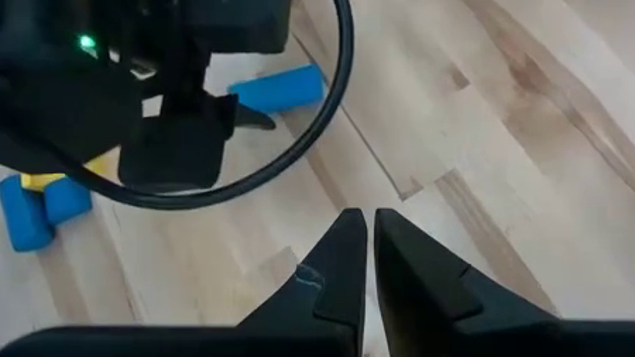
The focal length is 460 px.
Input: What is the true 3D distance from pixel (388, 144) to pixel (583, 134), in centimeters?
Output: It comes to 13.0 cm.
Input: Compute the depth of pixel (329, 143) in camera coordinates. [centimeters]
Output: Looks like 34.8 cm.
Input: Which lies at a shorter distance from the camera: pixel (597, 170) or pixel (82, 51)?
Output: Closer: pixel (82, 51)
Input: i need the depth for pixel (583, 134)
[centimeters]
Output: It's about 29.4 cm away.
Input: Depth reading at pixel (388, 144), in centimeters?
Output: It's roughly 33.4 cm from the lens.
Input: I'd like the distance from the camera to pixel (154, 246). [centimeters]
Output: About 37.8 cm from the camera.
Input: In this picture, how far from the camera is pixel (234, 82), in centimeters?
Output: 38.4 cm.
